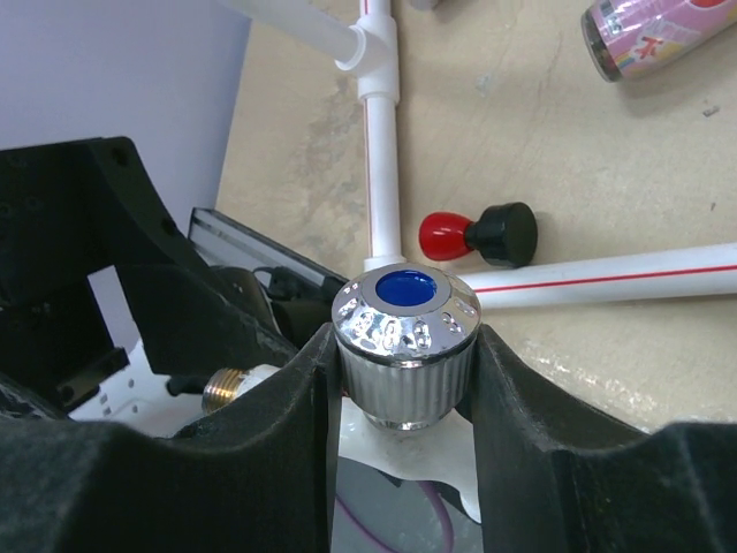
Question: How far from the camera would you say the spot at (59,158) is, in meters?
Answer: 0.192 meters

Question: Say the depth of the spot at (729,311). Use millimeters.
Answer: 242 millimeters

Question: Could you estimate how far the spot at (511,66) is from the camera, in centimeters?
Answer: 33.7 centimeters

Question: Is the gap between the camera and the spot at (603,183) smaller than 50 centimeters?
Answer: Yes

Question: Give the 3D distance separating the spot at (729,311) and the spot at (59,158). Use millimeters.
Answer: 310 millimeters

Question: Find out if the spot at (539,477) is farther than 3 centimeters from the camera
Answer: Yes

